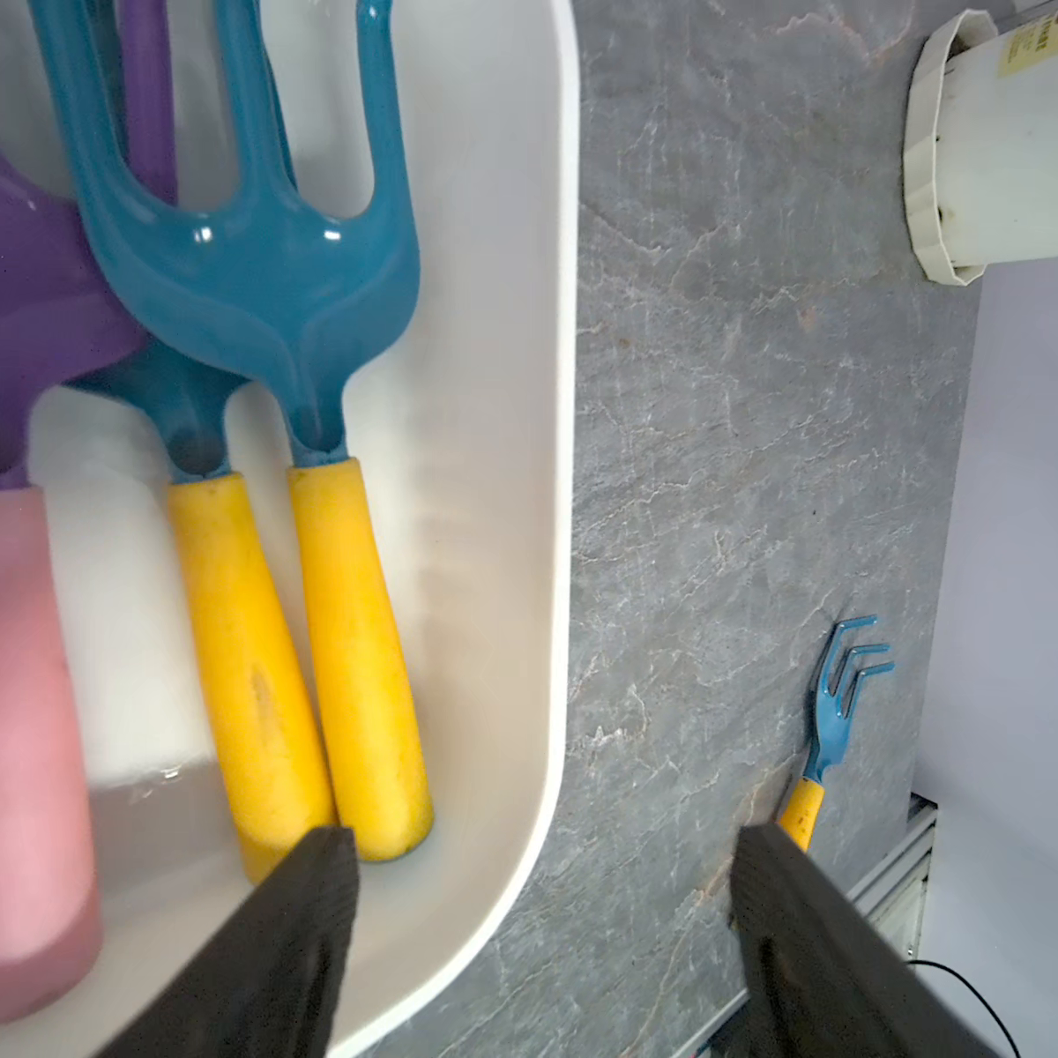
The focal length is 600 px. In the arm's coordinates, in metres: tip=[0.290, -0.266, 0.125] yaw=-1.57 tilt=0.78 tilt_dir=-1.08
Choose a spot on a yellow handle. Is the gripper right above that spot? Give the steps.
Yellow handle: pixel (371, 733)
Where the gripper would land: (334, 698)
Gap right in the image ≈ 0.007 m
Gap up in the image ≈ -0.009 m
Image right, in the arm's axes = (cos(yaw), sin(yaw)) = (cos(-1.57), sin(-1.57)) = (0.001, -1.000)
Image up, in the arm's axes = (-sin(yaw), cos(yaw)) = (1.000, 0.001)
Move = gap right × image right + gap up × image up = 0.007 × (0.001, -1.000) + (-0.009) × (1.000, 0.001) = (-0.009, -0.007) m
Target = tip + move = (0.290, -0.266) + (-0.009, -0.007) = (0.281, -0.273) m
Length of the move = √((-0.009)² + (-0.007)²) = 0.011 m
Lined up (within 0.02 m)? 0.011 < 0.02, so yes
